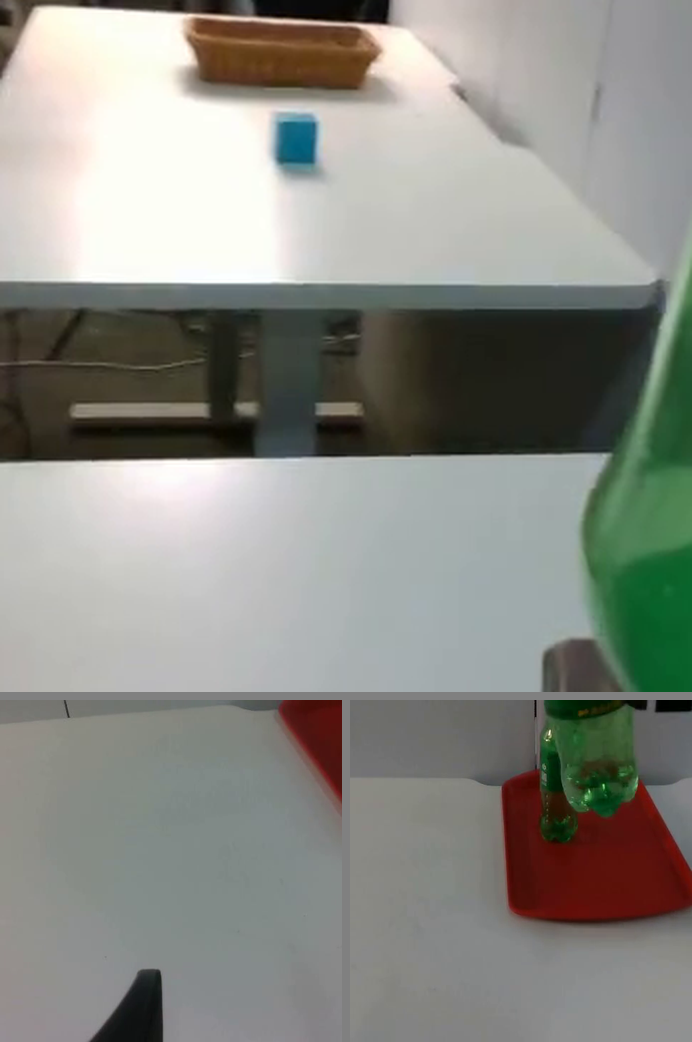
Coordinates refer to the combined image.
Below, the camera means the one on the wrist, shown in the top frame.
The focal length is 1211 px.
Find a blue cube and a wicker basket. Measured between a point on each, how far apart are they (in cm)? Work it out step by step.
Blue cube: at (294, 136), depth ≈ 152.5 cm
Wicker basket: at (282, 50), depth ≈ 191.0 cm
Offset across the image ≈ 22.2 cm
Depth offset = 191.0 - 152.5 = 38.5 cm
Distance = √(offset across the image² + depth offset²) = √(22.2² + 38.5²) = 44.4 cm
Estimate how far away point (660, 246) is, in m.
1.218
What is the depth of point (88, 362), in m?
2.434
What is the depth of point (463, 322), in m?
1.616
